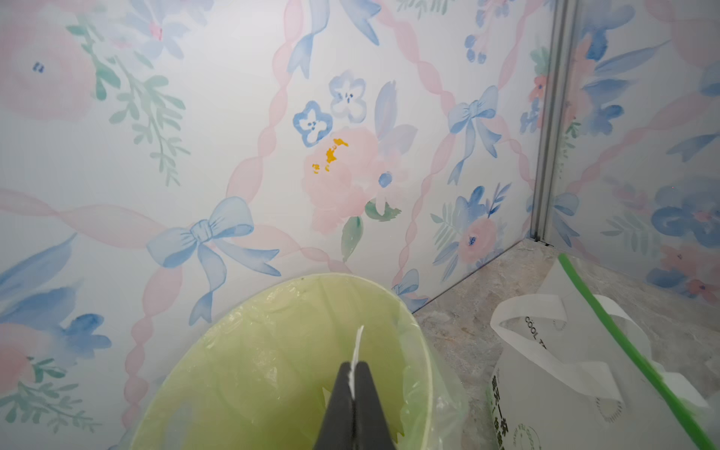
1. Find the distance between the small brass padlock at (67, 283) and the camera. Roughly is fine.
There isn't a small brass padlock in this view.
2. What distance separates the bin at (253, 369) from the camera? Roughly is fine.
Around 33 cm.
